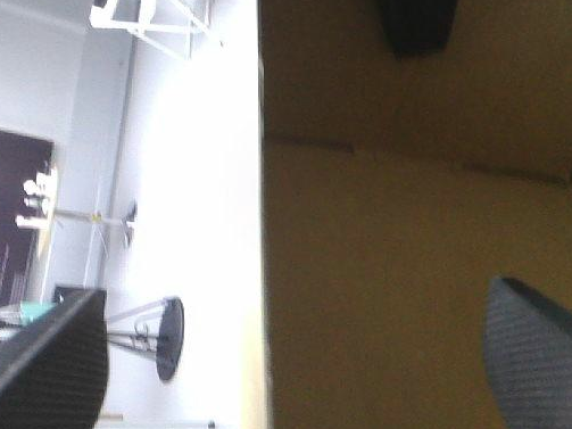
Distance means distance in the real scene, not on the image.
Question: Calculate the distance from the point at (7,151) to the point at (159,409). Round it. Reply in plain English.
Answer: roughly 2.9 m

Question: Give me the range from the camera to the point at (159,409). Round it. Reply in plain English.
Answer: Roughly 3.5 m from the viewpoint.

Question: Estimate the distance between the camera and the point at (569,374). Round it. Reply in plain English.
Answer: Roughly 0.1 m from the viewpoint.

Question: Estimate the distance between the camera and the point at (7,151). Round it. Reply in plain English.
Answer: 5.1 m, roughly.

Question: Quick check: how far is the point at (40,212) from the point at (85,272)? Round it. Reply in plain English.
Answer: Estimated: 0.7 m.

